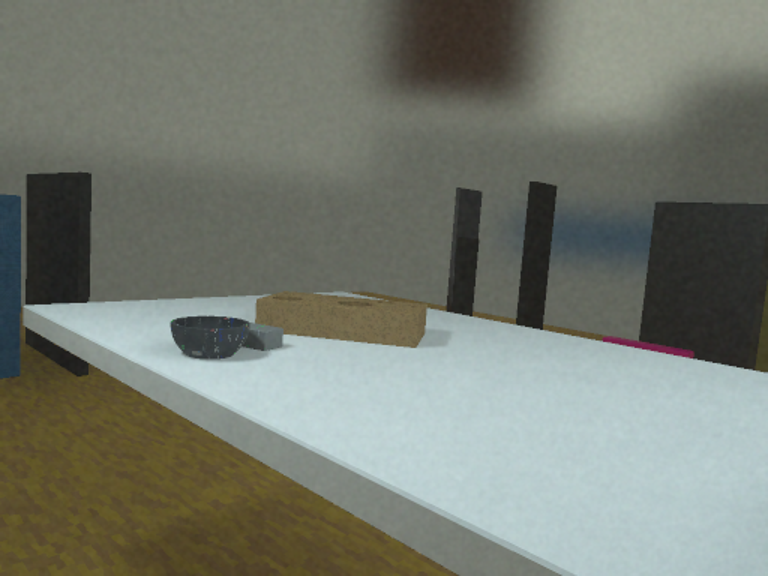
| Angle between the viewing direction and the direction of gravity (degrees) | 84 deg |
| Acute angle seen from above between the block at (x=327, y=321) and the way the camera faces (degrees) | 80 deg |
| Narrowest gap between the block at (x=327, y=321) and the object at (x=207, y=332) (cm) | 10 cm |
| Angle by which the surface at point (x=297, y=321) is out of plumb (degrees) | 0 deg |
